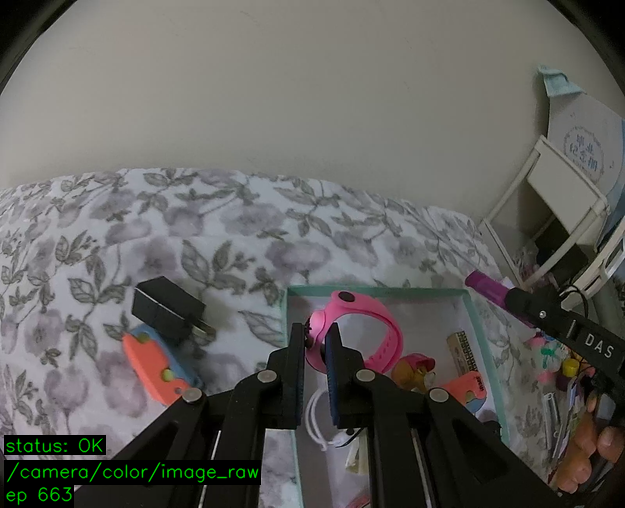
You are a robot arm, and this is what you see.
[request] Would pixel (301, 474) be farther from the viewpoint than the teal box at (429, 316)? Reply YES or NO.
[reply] NO
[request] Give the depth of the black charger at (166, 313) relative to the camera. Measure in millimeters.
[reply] 151mm
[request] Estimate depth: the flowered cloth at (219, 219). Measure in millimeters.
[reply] 270mm
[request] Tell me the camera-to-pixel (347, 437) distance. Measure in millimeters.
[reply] 134mm
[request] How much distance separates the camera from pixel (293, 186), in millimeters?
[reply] 342mm
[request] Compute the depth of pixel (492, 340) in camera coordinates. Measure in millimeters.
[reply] 261mm
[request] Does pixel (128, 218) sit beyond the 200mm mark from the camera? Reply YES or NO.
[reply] YES
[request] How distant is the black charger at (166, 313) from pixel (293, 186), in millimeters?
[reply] 259mm
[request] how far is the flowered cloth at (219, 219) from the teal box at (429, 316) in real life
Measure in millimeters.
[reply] 276mm
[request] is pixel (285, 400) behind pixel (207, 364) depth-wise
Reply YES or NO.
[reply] NO
